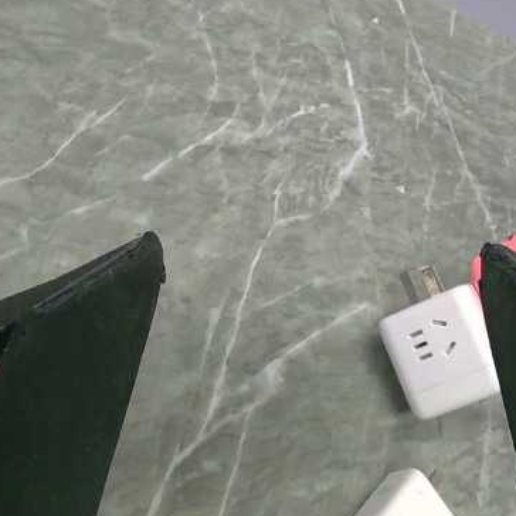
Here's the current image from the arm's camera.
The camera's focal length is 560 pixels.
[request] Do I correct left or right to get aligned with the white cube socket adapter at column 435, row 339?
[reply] right
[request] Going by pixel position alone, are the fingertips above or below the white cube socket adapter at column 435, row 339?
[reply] above
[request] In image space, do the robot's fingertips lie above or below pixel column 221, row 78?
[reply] below
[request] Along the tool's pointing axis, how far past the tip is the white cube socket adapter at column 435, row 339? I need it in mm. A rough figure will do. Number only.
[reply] 45
